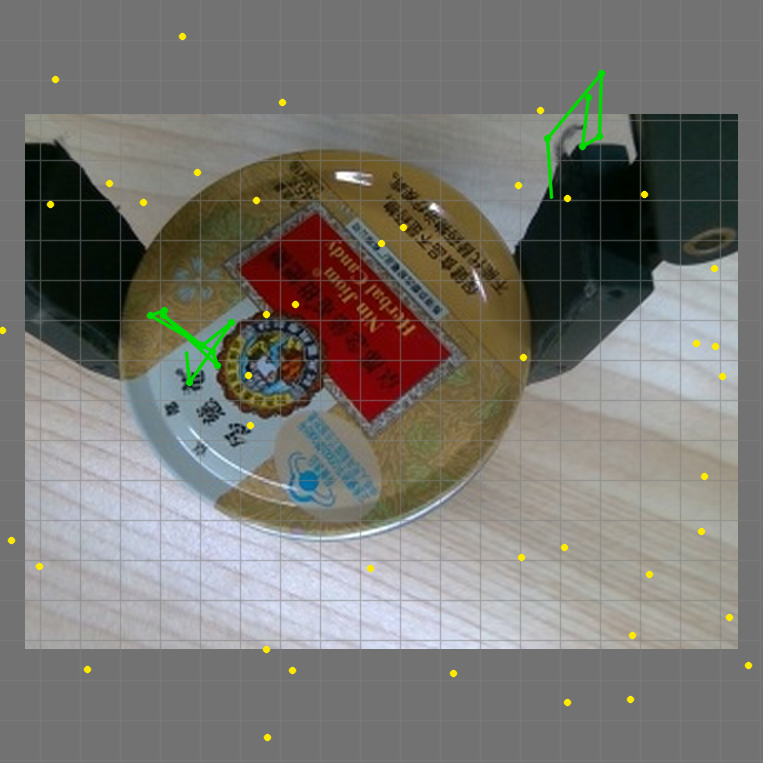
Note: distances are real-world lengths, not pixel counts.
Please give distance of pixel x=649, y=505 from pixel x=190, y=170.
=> roughly 14.7 centimetres
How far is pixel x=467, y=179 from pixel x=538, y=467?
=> roughly 8.0 centimetres
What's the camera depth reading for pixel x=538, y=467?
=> roughly 11.6 centimetres
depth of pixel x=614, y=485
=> roughly 11.5 centimetres
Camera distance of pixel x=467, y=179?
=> roughly 13.4 centimetres
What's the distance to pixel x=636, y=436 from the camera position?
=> roughly 11.8 centimetres
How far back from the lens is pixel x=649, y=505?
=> roughly 11.4 centimetres
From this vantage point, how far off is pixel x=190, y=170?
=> roughly 13.4 centimetres
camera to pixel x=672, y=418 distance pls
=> roughly 11.9 centimetres
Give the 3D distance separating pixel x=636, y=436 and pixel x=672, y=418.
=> roughly 1.0 centimetres
